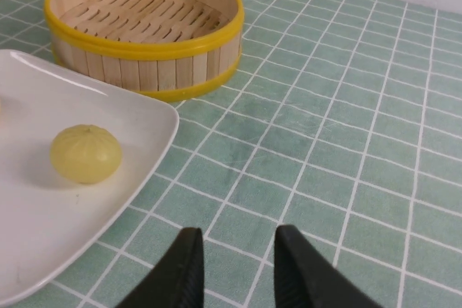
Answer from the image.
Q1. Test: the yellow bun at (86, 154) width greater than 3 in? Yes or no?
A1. No

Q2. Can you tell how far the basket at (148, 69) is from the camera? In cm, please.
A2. 41.7 cm, roughly.

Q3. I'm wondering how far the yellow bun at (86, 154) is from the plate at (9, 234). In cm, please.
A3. Looks like 7.9 cm.

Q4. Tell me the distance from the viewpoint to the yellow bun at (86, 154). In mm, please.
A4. It's about 327 mm away.

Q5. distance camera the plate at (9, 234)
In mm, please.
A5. Maybe 309 mm.

